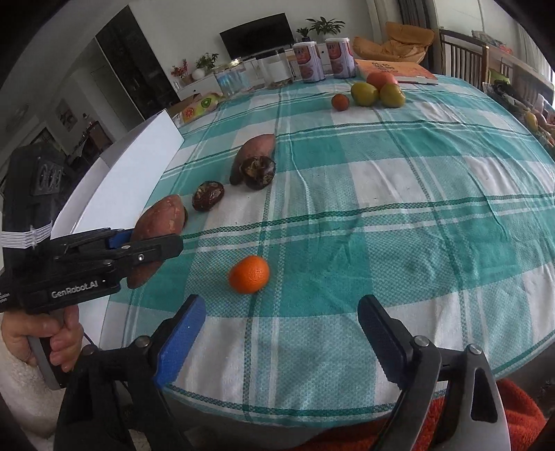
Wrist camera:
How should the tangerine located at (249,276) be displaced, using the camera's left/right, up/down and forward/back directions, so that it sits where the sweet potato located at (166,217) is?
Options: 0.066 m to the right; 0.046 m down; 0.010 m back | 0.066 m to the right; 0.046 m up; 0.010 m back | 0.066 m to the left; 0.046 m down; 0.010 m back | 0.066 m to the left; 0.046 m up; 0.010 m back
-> 0.066 m to the left; 0.046 m up; 0.010 m back
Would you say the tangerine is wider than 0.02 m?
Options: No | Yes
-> Yes
